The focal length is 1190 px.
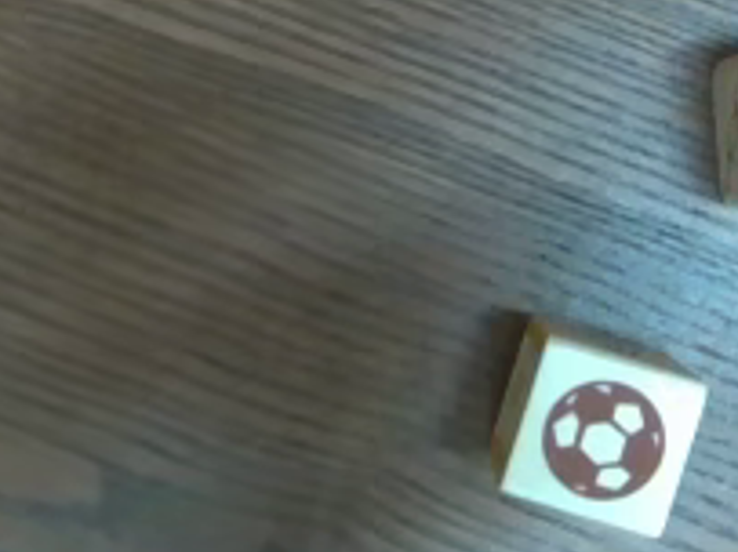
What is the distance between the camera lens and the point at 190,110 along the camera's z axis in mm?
240

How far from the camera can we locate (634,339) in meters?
0.242

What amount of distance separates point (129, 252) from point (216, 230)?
0.73 inches

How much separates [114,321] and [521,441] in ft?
0.286

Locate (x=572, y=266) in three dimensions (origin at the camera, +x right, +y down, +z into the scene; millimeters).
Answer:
(41, -2, 241)

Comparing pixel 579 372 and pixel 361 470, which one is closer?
pixel 579 372

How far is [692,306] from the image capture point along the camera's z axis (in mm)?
241

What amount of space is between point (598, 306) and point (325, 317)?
0.056 m

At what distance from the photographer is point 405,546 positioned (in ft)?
0.809

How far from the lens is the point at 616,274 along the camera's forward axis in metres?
0.241

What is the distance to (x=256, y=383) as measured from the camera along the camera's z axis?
0.244m

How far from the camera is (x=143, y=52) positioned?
239mm

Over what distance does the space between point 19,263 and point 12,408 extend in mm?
30

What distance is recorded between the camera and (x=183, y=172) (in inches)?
9.48

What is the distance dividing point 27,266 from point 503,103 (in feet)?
0.338

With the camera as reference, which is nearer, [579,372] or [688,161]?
[579,372]

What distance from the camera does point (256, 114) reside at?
0.240 metres

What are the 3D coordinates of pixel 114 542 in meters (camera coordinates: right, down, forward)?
(-0.052, 0.055, 0.248)

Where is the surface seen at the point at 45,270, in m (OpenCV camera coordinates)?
(-0.066, -0.001, 0.243)
